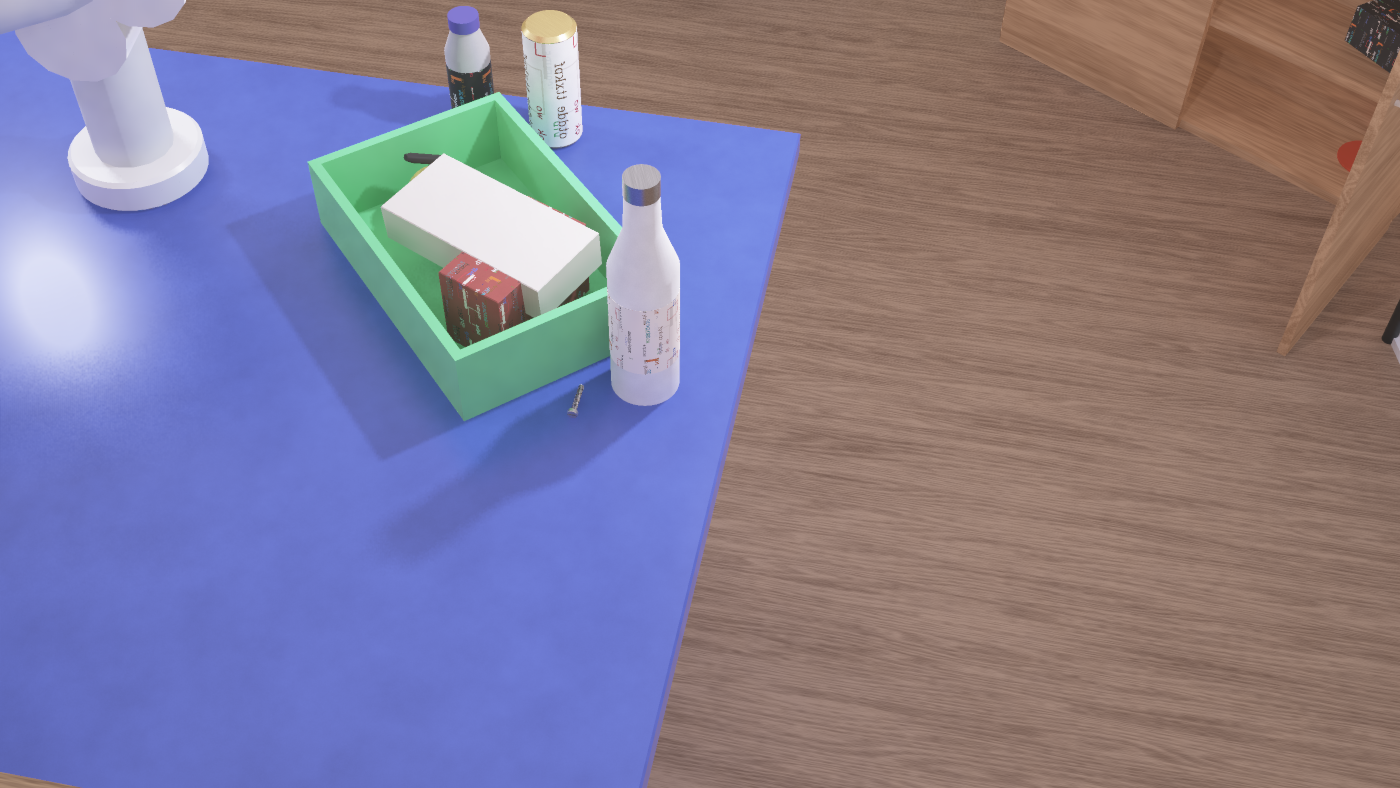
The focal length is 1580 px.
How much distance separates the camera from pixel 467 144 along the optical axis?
1.547 meters

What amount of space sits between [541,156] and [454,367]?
0.273 meters

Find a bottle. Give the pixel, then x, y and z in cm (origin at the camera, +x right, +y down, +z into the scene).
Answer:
(643, 296), at (-4.5, -7.8, 126.9)

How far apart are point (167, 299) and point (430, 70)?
1407 mm

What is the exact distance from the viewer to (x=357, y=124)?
162.1 centimetres

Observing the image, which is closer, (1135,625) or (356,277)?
(356,277)

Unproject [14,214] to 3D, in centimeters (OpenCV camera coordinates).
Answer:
(-66.0, -17.3, 152.3)

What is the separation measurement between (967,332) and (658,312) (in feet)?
3.779

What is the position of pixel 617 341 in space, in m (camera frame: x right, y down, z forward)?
(-0.069, -0.044, 1.321)

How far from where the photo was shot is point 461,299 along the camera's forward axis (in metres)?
1.359

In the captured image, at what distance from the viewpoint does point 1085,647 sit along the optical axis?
6.509 feet

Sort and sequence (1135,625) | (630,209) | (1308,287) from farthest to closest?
(1308,287), (1135,625), (630,209)

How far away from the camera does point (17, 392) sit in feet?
4.489

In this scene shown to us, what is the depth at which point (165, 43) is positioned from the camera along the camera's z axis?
2.814m

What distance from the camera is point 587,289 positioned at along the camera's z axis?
1454 mm

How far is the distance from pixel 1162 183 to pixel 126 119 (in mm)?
1707

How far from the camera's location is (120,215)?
4.998ft
